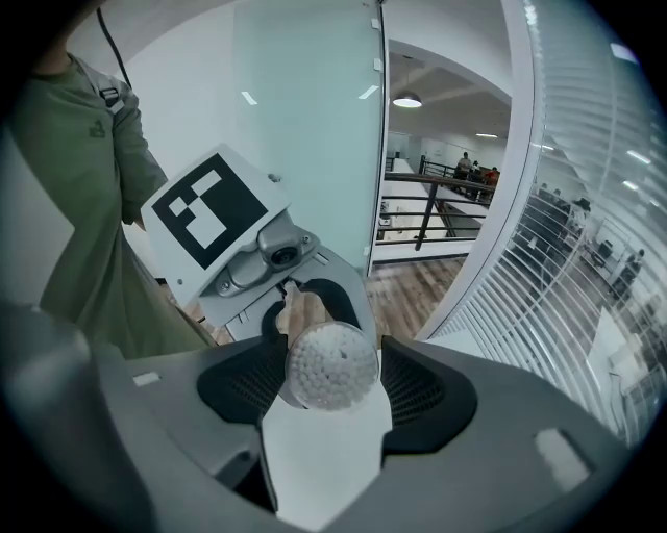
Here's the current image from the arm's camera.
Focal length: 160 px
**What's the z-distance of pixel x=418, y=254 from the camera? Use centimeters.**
179.5cm

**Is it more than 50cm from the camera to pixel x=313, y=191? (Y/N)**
Y

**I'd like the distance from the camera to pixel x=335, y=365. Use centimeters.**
11.2cm

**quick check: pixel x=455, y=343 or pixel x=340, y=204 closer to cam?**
pixel x=455, y=343

